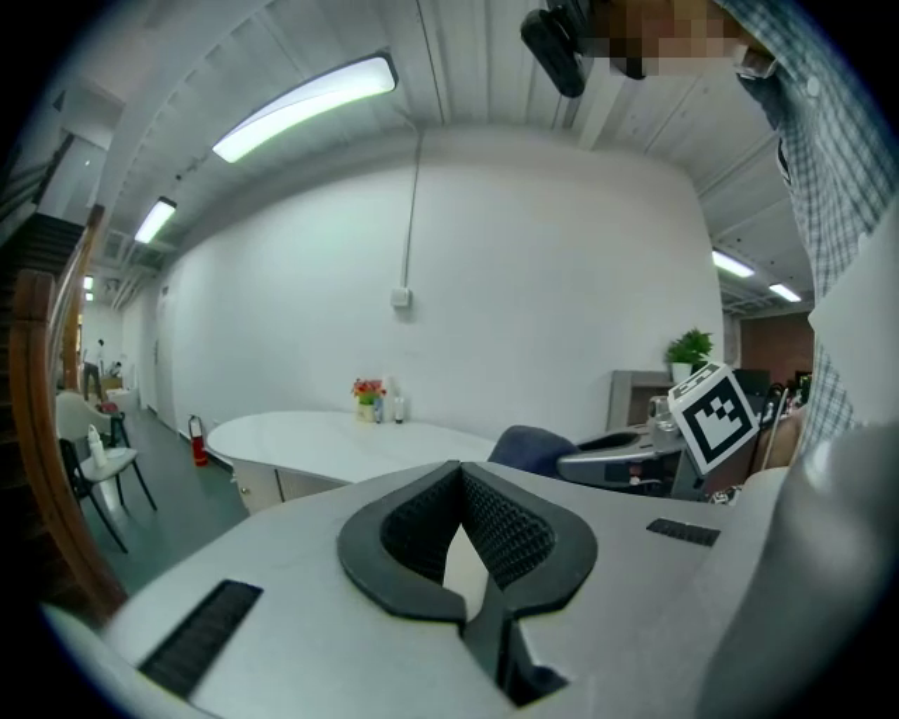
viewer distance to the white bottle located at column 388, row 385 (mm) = 926
